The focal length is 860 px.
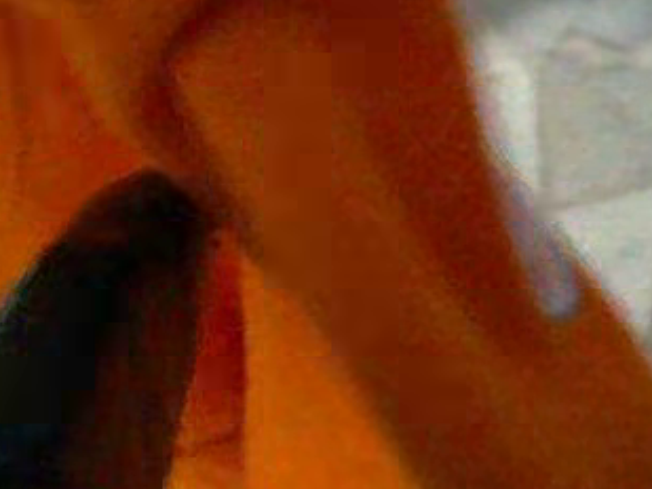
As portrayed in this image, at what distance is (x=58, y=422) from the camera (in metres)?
0.06

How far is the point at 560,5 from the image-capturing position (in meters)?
0.87

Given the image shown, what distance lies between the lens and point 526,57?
2.813 feet

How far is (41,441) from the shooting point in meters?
0.06

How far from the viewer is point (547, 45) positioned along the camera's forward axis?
0.86m

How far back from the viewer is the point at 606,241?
0.80 metres

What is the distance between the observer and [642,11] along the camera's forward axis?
86.3cm

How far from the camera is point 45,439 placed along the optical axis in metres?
0.06

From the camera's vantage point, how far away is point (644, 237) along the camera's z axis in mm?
800
